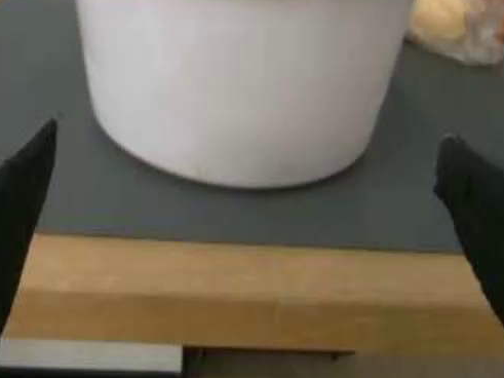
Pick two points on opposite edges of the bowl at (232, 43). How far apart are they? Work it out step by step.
Real span ~ 17.9 cm
Endpoints: (79, 24), (394, 65)
Span in pixels = sqrt((394 - 79)**2 + (65 - 24)**2) = 318 px
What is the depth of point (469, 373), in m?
1.259
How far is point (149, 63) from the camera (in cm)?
25.5
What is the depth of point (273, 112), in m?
0.259
